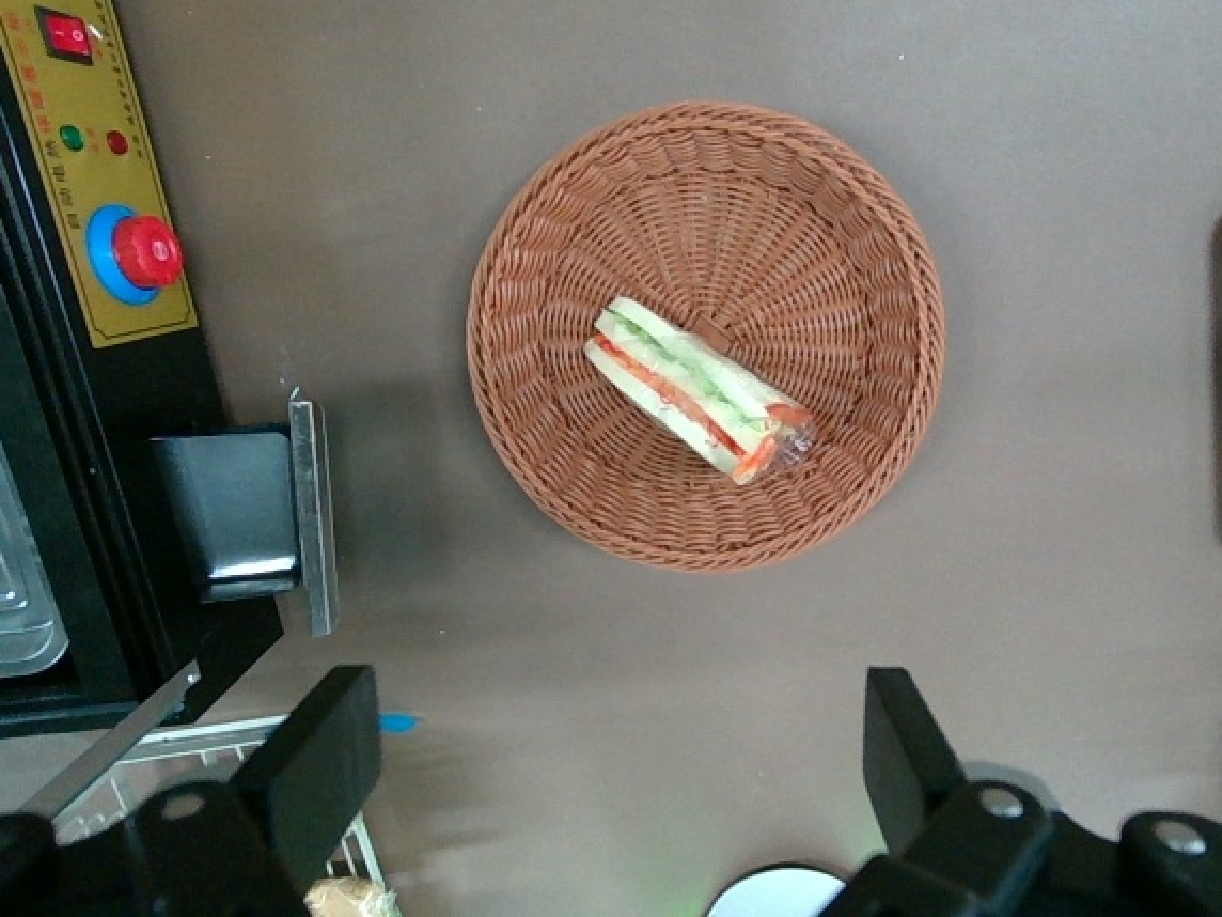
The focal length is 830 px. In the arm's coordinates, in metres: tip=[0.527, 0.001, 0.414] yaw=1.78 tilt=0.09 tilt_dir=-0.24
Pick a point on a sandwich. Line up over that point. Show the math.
Sandwich: at (699, 387)
Spot straight below the gripper: (687, 366)
Offset right in the picture ≈ 0.007 m
Offset up in the picture ≈ -0.011 m
Picture right, in the arm's axes = (cos(yaw), sin(yaw)) = (cos(1.78), sin(1.78)) = (-0.208, 0.978)
Picture up, in the arm's axes = (-sin(yaw), cos(yaw)) = (-0.978, -0.208)
Move = offset right × picture right + offset up × picture up = 0.007 × (-0.208, 0.978) + (-0.011) × (-0.978, -0.208) = (0.009, 0.009) m
New position = tip + move = (0.527, 0.001) + (0.009, 0.009) = (0.536, 0.010) m
Length of the move = √(0.009² + 0.009²) = 0.013 m
Lined up before the move (within 0.02 m)? 0.013 < 0.02, so yes
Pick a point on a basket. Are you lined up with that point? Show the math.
Basket: at (703, 167)
Spot straight below the gripper: (687, 366)
Offset right in the picture ≈ 0.009 m
Offset up in the picture ≈ 0.115 m
Picture right, in the arm's axes = (cos(yaw), sin(yaw)) = (cos(1.78), sin(1.78)) = (-0.208, 0.978)
Picture up, in the arm's axes = (-sin(yaw), cos(yaw)) = (-0.978, -0.208)
Move = offset right × picture right + offset up × picture up = 0.009 × (-0.208, 0.978) + 0.115 × (-0.978, -0.208) = (-0.114, -0.015) m
New position = tip + move = (0.527, 0.001) + (-0.114, -0.015) = (0.413, -0.014) m
Length of the move = √((-0.114)² + (-0.015)²) = 0.115 m
Lined up (within 0.02 m)? 0.115 ≥ 0.02, so no
